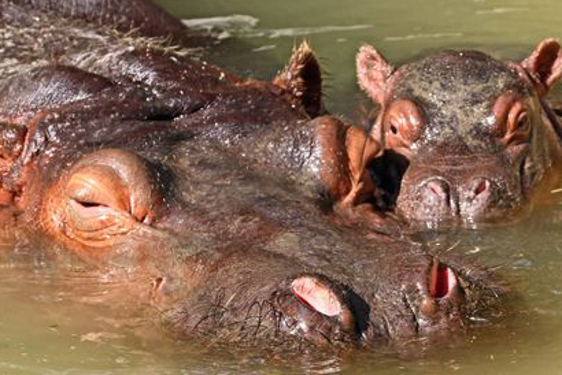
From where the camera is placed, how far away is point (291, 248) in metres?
9.92

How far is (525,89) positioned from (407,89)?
0.49m

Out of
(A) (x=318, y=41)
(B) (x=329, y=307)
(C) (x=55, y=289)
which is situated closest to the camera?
(B) (x=329, y=307)

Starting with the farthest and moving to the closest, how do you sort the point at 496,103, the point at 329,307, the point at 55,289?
the point at 496,103, the point at 55,289, the point at 329,307

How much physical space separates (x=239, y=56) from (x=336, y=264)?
630 centimetres

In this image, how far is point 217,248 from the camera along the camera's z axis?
10.1m

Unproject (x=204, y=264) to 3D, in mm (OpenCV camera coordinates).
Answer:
(-229, 233, 10017)

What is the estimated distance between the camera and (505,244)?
39.9ft

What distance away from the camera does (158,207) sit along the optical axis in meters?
10.6

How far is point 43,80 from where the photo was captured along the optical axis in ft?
38.8

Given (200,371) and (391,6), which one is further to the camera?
(391,6)

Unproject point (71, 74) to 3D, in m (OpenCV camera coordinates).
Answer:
(-0.74, -0.40, 11.83)

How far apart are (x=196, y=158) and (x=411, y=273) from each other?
1.64 meters

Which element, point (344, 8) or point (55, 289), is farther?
point (344, 8)

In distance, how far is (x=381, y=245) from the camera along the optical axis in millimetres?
10112

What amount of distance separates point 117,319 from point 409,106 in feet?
11.4

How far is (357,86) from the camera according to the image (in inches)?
633

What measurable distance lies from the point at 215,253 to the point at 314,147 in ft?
3.53

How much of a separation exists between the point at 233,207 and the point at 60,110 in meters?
1.32

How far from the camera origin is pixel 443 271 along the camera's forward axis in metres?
9.69

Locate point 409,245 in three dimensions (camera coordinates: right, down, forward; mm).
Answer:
(391, 178, 10159)

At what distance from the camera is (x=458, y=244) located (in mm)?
12105
